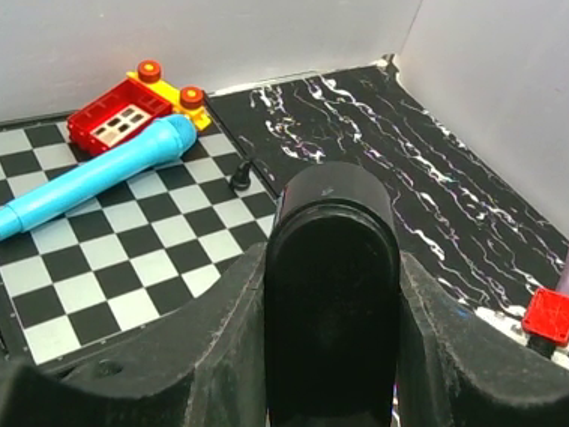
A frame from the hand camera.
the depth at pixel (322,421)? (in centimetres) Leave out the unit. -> 13.2
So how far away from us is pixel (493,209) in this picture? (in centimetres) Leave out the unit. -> 80.0
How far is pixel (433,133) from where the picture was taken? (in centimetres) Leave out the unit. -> 89.5
